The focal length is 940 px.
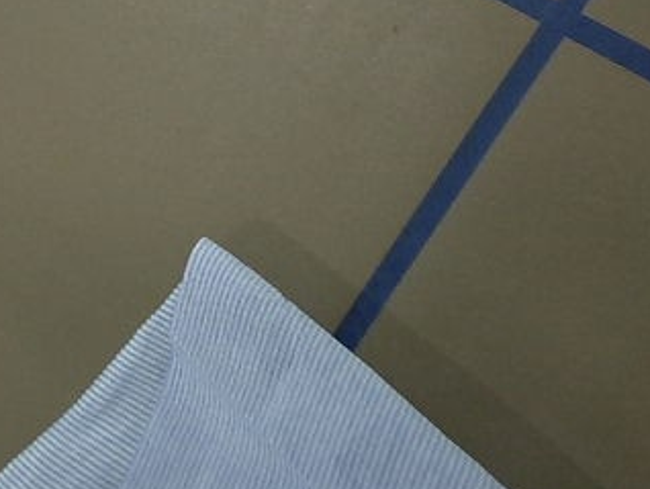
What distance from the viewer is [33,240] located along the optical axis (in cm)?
40.1

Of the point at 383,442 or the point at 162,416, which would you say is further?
the point at 162,416

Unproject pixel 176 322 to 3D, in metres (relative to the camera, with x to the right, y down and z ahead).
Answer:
(-0.057, 0.030, 0.363)

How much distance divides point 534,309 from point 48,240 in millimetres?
202

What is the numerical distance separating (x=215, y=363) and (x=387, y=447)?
7.0cm

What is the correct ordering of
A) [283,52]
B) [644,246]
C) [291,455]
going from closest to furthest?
[644,246], [291,455], [283,52]

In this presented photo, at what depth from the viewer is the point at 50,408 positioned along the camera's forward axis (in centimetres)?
38.9

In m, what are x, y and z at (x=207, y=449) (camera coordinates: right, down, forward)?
(-0.044, 0.076, 0.359)

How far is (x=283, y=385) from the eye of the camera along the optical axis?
34.6 cm

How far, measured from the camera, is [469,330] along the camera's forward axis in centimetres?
34.0

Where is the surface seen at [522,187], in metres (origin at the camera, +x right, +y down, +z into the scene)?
(0.070, -0.021, 0.341)

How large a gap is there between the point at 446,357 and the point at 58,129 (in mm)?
193

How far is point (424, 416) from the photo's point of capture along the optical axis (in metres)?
0.341

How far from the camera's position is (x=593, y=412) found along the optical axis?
1.066 feet

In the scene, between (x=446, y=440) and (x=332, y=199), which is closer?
(x=446, y=440)

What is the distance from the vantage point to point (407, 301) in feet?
1.141

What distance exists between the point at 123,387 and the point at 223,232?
0.072 metres

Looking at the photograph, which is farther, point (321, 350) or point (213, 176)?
point (213, 176)

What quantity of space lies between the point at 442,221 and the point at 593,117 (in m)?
0.064

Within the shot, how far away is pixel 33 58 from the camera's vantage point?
0.414 metres

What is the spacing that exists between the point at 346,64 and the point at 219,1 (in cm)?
6.5

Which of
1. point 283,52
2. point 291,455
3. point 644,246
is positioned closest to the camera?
point 644,246

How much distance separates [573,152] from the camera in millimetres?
337
